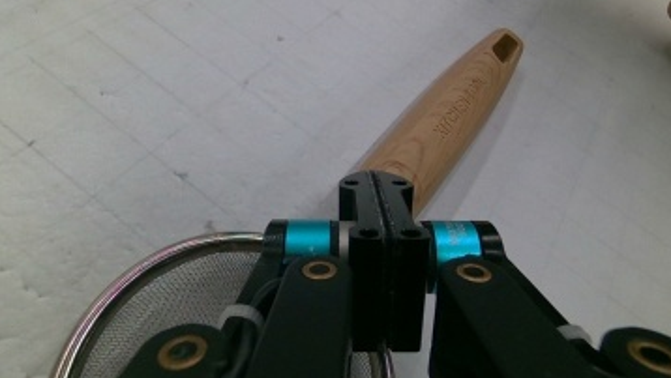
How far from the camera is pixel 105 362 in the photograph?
0.080m

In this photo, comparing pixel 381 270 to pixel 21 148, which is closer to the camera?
pixel 381 270

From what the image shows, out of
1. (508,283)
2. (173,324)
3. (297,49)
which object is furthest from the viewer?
(297,49)

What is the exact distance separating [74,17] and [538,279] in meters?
0.178

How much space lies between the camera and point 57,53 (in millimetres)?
126

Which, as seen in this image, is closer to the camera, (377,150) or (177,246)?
(177,246)

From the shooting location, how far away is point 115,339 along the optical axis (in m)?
0.082

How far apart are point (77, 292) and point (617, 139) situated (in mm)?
211

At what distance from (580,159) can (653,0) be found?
179mm

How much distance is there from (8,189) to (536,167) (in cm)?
17.2

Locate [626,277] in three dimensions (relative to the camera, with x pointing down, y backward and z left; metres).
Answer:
(0.032, -0.144, -0.104)

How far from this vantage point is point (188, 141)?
4.87 inches

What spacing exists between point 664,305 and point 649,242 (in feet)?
0.082

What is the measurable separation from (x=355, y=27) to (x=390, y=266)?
12.5 cm

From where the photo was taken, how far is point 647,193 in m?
0.168

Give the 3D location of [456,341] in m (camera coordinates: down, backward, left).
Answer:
(0.023, -0.062, -0.018)

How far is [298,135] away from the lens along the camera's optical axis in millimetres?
136

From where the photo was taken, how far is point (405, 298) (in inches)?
3.01

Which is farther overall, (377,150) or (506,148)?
(506,148)

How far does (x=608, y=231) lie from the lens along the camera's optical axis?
0.500 ft

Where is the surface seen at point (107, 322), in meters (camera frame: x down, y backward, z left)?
(0.028, -0.083, 0.047)

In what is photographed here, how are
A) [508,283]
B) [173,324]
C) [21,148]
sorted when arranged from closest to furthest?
[508,283]
[173,324]
[21,148]

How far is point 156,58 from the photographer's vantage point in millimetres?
135
